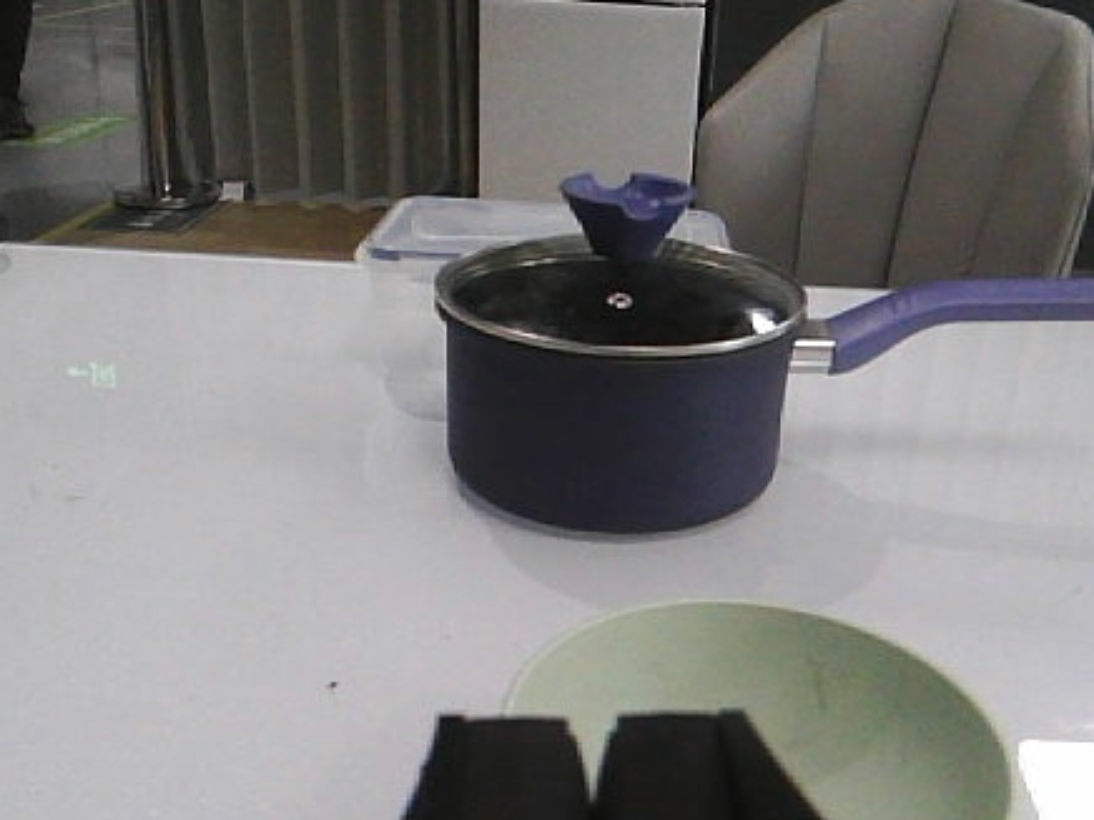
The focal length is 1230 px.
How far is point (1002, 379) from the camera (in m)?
0.760
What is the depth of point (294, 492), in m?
0.576
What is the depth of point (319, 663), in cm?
45.2
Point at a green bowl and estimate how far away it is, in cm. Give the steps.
Position in the image: (897, 758)
Endpoints: (562, 636), (1006, 817)
Span in pixels = sqrt((1006 - 562)^2 + (817 - 636)^2) = 479 px
Physical span: about 13.4 cm
Depth = focal length * physical span / span in pixels = 1230 * 13.4 / 479 = 34.4 cm
